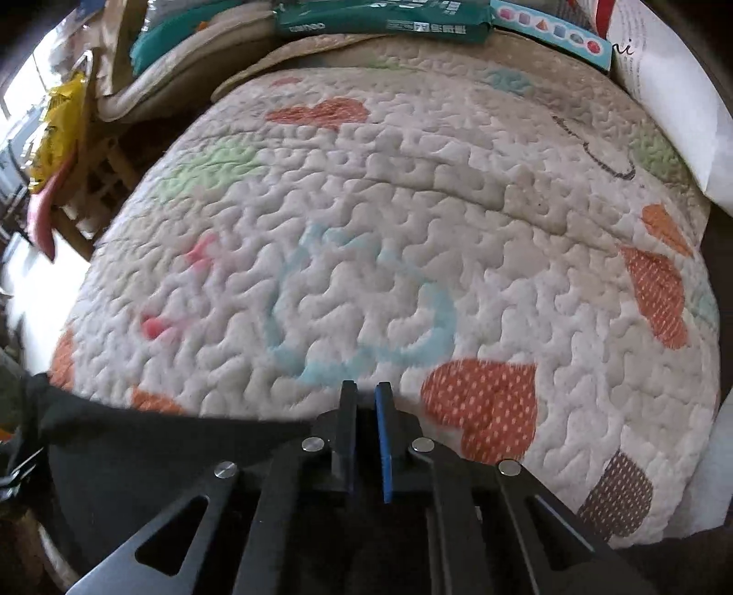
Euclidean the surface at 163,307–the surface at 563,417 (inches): 9.2
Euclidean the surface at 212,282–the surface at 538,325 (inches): 7.3
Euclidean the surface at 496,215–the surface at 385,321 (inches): 4.0
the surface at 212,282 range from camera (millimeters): 146
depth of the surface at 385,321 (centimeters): 13.9
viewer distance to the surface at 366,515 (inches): 3.9
